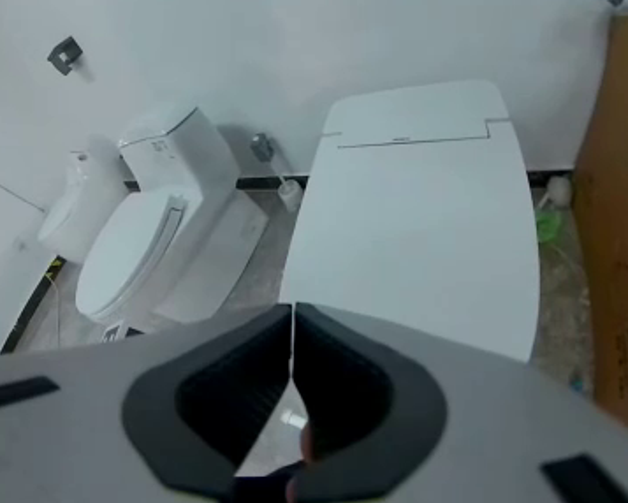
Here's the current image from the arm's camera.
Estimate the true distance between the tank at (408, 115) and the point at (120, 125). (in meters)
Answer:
1.524 m.
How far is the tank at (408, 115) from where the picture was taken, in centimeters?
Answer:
50.4 cm.
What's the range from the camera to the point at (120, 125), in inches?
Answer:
45.6 in.
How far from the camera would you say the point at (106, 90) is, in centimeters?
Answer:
93.0 cm.
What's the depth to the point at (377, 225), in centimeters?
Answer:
43.6 cm.
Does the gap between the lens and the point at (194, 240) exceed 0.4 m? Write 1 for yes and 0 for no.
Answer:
1
